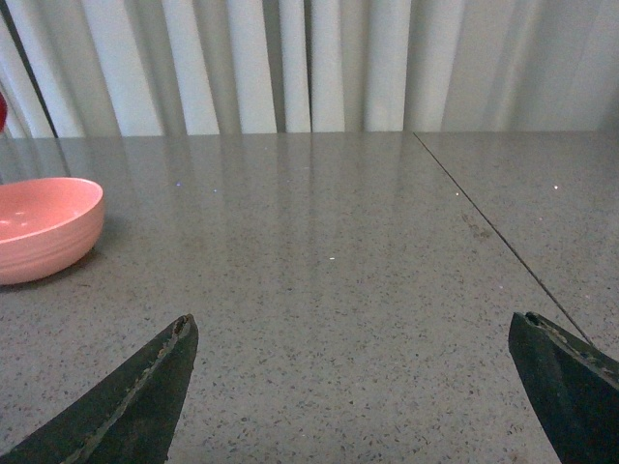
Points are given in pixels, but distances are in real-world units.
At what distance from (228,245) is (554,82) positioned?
674 millimetres

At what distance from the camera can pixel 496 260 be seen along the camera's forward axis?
34.7 cm

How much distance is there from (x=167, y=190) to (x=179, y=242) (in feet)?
0.47

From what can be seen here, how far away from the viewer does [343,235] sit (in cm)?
39.0

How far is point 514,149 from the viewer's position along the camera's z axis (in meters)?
0.62

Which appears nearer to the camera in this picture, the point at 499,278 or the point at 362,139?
the point at 499,278

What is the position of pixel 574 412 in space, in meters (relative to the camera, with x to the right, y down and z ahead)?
(0.055, 0.036, 0.079)

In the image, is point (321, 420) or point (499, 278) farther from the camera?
point (499, 278)

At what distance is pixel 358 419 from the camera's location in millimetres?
214

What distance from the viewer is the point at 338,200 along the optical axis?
1.517 feet

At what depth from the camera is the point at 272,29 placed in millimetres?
643

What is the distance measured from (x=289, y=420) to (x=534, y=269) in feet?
0.82

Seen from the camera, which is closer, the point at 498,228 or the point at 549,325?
the point at 549,325

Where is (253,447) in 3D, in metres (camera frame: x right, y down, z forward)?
(-0.030, 0.111, 0.201)

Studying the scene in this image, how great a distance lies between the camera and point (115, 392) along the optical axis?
70 millimetres

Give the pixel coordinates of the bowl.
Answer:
(38, 227)

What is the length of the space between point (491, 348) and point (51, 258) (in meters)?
0.34

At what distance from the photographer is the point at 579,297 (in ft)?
0.98
